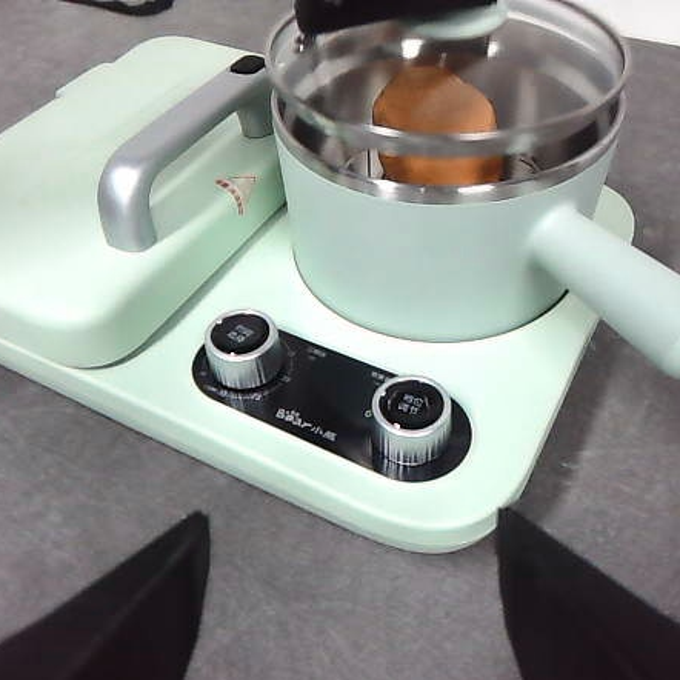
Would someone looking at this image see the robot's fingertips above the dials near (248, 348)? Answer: no
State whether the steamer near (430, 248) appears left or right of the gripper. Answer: right
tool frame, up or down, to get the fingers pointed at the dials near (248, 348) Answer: down
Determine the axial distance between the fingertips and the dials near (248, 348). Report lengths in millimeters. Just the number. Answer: 184
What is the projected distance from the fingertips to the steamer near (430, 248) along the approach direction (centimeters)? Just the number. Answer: 18.1
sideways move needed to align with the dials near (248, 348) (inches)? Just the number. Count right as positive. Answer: -1.8
